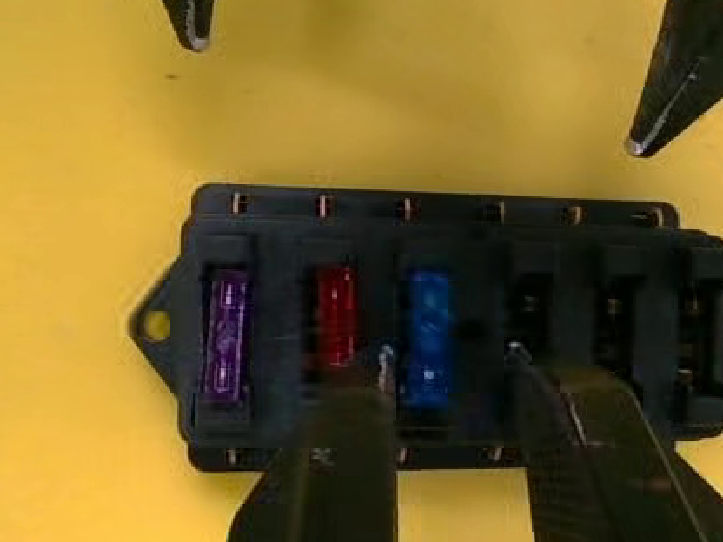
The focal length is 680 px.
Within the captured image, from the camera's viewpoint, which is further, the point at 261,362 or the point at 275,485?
the point at 261,362

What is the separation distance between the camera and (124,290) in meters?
0.131

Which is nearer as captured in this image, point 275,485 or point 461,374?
point 275,485

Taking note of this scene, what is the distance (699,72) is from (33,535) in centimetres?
13.9

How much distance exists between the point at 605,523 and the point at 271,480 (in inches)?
1.29

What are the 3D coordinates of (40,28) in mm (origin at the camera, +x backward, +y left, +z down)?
(-131, 61, -46)

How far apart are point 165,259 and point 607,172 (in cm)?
9.5

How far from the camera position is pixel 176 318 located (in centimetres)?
12.3

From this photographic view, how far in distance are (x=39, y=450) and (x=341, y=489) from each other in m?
0.087

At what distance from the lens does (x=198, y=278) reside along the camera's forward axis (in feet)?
0.385

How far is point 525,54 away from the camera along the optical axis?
144 mm

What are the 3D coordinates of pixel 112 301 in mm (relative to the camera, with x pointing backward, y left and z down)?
(-131, 48, 6)

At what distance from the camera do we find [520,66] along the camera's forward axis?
0.144m

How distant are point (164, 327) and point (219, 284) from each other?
0.017 meters

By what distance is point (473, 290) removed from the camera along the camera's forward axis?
0.122 m

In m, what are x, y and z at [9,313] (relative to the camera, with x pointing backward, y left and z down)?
(-0.128, 0.066, 0.008)

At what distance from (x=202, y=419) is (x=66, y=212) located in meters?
0.048

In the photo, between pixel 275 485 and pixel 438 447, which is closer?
pixel 275 485

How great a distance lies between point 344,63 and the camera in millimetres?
140

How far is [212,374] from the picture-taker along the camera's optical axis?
117mm

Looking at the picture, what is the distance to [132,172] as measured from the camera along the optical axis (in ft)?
0.435
